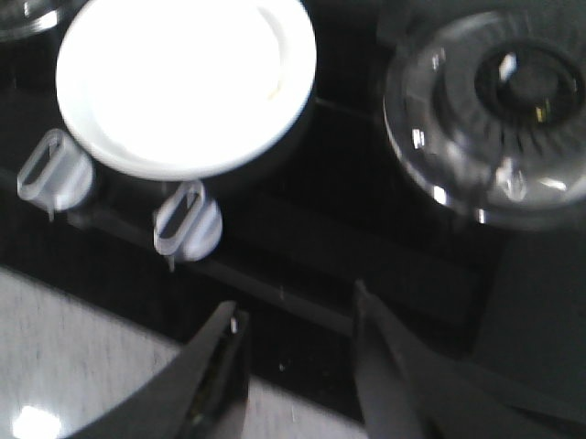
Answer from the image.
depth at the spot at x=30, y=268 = 11.8 inches
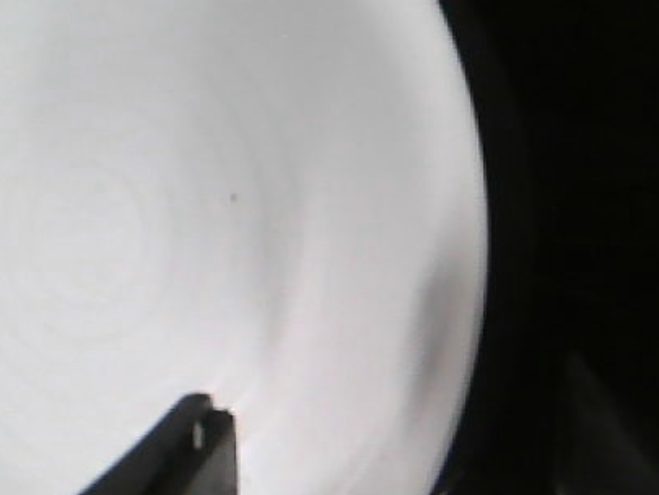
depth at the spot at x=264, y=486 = 6.3 inches
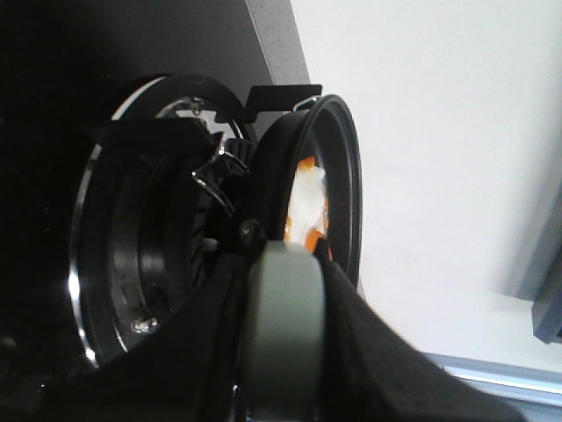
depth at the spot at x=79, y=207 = 6.7 inches
